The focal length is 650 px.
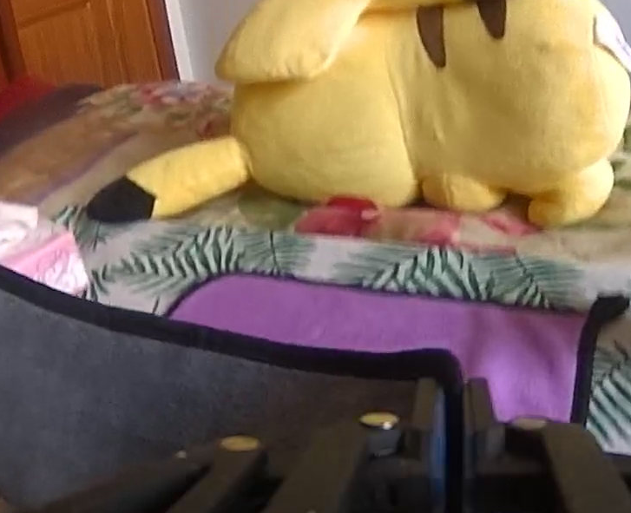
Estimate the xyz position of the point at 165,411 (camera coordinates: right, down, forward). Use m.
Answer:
(-0.046, 0.045, 0.184)

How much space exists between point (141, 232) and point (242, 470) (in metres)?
0.516

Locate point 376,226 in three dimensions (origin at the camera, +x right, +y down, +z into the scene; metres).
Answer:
(0.051, -0.025, 0.536)

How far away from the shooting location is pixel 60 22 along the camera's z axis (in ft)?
5.023

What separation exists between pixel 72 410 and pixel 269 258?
0.301 m

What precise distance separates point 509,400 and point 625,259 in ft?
0.624

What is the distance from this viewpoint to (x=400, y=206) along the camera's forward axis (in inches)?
22.50

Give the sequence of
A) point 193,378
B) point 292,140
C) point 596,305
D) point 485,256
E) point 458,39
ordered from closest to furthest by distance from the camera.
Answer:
1. point 193,378
2. point 596,305
3. point 485,256
4. point 458,39
5. point 292,140

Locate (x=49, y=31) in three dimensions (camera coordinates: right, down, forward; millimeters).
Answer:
(-718, -564, 1504)

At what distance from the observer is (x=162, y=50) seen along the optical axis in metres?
1.882

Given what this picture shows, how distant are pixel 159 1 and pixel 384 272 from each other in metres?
1.666

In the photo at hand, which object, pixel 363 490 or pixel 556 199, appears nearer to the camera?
pixel 363 490

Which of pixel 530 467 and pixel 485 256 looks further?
pixel 485 256

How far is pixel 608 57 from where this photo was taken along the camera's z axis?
17.81 inches

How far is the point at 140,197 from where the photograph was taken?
58.9cm

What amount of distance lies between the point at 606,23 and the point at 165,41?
1654 millimetres

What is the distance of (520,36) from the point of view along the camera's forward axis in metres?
0.471

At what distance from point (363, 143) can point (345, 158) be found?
0.020 m

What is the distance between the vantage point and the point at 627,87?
46.4cm

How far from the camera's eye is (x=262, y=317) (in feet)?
1.375

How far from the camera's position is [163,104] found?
0.932 meters

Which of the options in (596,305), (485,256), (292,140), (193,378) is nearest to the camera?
(193,378)

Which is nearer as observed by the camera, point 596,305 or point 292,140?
point 596,305
